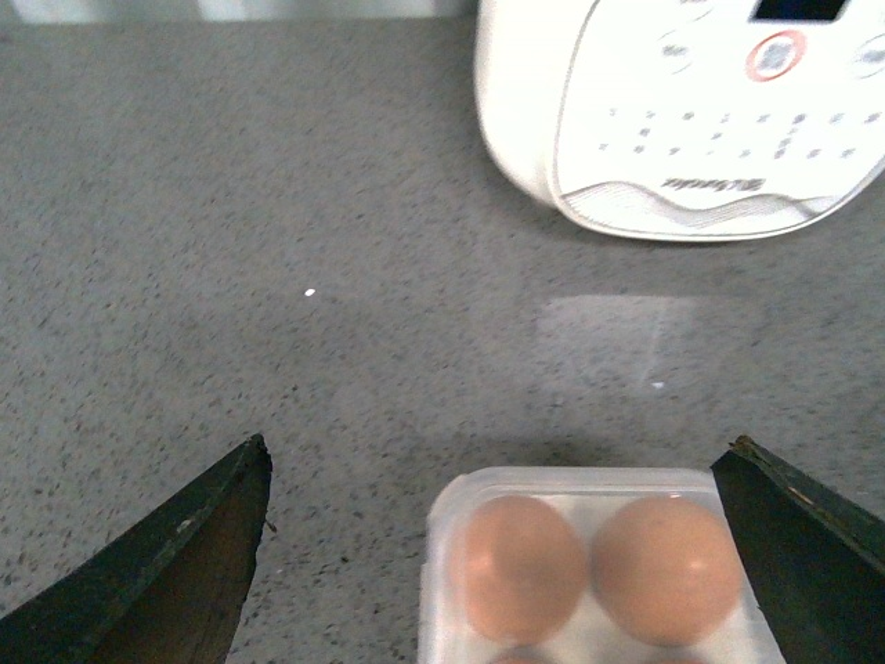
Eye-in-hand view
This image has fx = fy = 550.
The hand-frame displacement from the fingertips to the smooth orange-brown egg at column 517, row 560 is 1.1 centimeters to the right, 5.3 centimeters down and 1.9 centimeters forward.
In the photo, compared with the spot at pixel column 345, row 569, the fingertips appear higher.
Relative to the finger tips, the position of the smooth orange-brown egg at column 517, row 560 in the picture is lower.
